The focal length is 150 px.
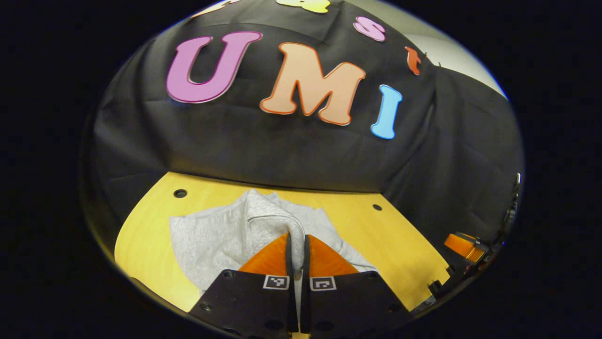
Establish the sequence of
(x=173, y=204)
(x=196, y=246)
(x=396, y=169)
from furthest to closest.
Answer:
(x=396, y=169) → (x=173, y=204) → (x=196, y=246)

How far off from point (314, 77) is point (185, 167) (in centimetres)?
57.2

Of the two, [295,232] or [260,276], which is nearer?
[260,276]

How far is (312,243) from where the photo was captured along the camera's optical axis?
0.119 metres

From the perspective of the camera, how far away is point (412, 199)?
68.3 centimetres

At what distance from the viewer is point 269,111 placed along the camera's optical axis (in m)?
0.415

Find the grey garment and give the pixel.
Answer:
(211, 240)

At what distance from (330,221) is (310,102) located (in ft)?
1.453

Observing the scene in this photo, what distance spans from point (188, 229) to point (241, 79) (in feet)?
1.553

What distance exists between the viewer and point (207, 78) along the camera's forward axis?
303mm

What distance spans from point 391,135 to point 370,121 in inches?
5.67

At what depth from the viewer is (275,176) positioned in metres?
0.528

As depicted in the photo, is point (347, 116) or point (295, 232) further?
point (347, 116)

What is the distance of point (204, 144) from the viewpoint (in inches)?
16.32

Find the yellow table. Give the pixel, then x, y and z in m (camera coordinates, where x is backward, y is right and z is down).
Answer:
[404,249], at (-0.358, 0.355, 0.301)

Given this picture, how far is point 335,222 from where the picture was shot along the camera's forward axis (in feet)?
1.547

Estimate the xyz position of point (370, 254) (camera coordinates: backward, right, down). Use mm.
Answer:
(-341, 200, 269)

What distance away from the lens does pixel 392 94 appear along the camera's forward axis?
486 millimetres

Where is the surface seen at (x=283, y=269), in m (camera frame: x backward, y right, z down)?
(-0.079, -0.012, 0.071)

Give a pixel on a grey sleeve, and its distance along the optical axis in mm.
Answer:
(270, 221), 155 mm
